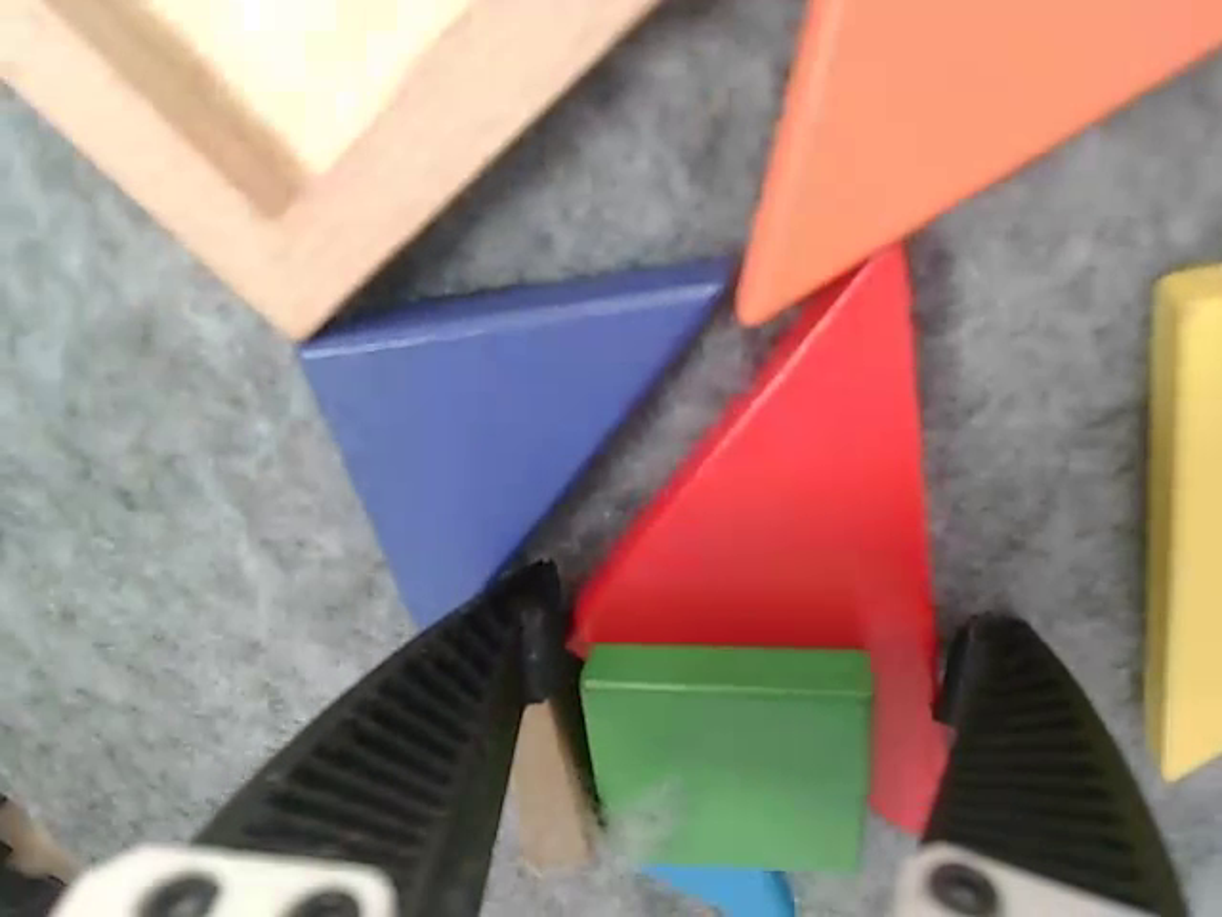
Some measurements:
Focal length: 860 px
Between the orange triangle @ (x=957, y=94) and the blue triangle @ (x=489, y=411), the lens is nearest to the orange triangle.
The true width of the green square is 3.7 cm.
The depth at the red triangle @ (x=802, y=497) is 10.2 cm.
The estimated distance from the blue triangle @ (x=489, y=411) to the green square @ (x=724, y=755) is 5.6 cm.
